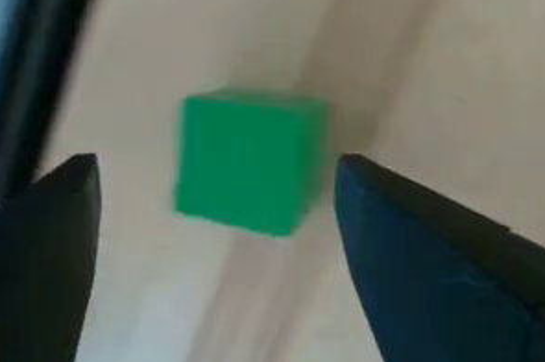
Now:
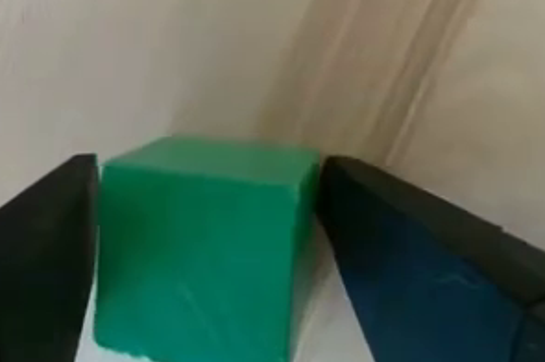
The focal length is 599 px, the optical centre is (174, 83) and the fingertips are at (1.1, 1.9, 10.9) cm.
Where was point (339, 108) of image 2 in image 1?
[348, 70]
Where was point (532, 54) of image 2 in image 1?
[485, 31]
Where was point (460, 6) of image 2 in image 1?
[433, 1]
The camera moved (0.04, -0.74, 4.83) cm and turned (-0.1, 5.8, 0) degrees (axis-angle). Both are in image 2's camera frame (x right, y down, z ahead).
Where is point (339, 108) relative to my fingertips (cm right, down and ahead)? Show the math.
In image 1: (348, 70)
Lens distortion: small
Without the rotation = (348, 70) rotated by (0.1, -5.8, 0) degrees = (284, 69)
Shift in x = 284 - 339 = -55 px
Pixels from centre = 284 - 174 = 110 px
Depth = (focal length * move right - pixels from centre * move ahead) / shift = (599 * 0.04 - 110 * 4.83) / (-55) = (23.96 - 531.3) / (-55) = -507.34 / (-55) = 9.2 cm
Right of the camera = (x - centre x) * depth / focal length = (339 - 174) * 9.2 / 599 = 2.5 cm
Down from the camera = (y - centre y) * depth / focal length = (108 - 83) * 9.2 / 599 = 0.4 cm
From the fingertips = (right, down, depth) - fingertips = (2.5, 0.4, 9.2) - (1.1, 1.9, 10.9) = (1.4, -1.5, -1.7) cm
Would the fingertips close on that exact spot? no
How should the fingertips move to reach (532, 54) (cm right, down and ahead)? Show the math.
In image 1: (485, 31)
Lens distortion: small
Without the rotation = (485, 31) rotated by (0.1, -5.8, 0) degrees = (412, 32)
Shift in x = 412 - 532 = -120 px
Pixels from centre = 412 - 174 = 238 px
Depth = (focal length * move right - pixels from centre * move ahead) / shift = (599 * 0.04 - 238 * 4.83) / (-120) = (23.96 - 1149.54) / (-120) = -1125.58 / (-120) = 9.4 cm
Right of the camera = (x - centre x) * depth / focal length = (532 - 174) * 9.4 / 599 = 5.6 cm
Down from the camera = (y - centre y) * depth / focal length = (54 - 83) * 9.4 / 599 = -0.5 cm
From the fingertips = (right, down, depth) - fingertips = (5.6, -0.5, 9.4) - (1.1, 1.9, 10.9) = (4.5, -2.4, -1.5) cm
Would the fingertips close on that exact spot? no
